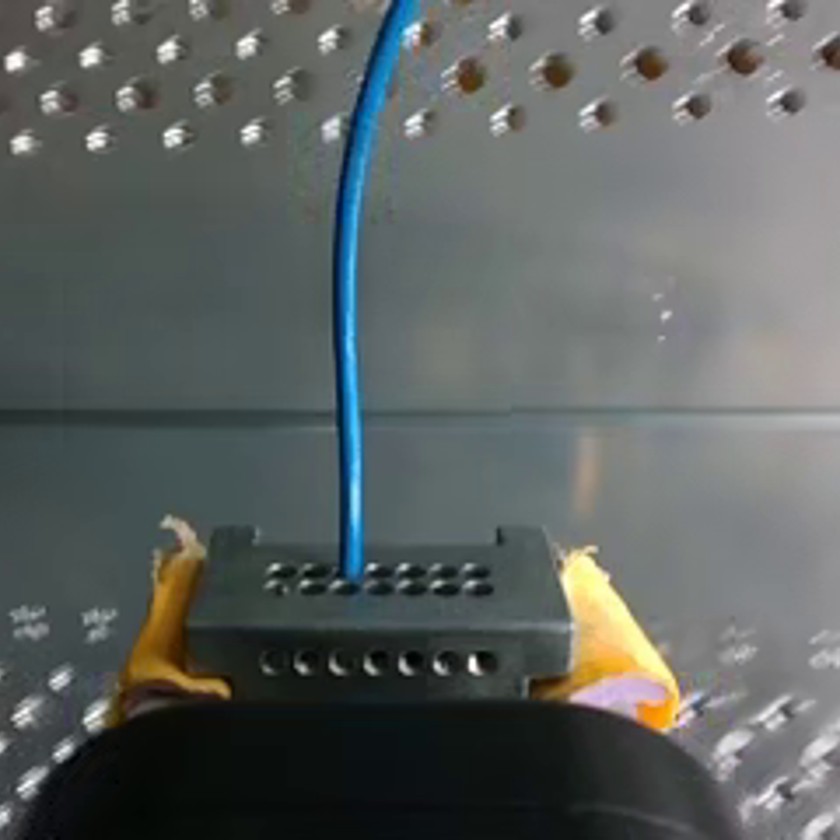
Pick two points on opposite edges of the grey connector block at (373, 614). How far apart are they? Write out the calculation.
Physical size ≈ 4.1 cm
Opposite edges: (190, 614), (568, 614)
Apparent size = 568 - 190 = 378 px
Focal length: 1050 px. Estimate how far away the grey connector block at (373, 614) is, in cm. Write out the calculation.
Distance = focal length * physical size / apparent size = 1050 * 4.1 / 378 = 11.4 cm
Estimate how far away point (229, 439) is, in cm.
26.5
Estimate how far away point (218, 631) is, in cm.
11.2
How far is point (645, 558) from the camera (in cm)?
24.9
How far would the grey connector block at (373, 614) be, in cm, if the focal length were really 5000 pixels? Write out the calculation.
Distance = focal length * physical size / apparent size = 5000 * 4.1 / 378 = 54.2 cm
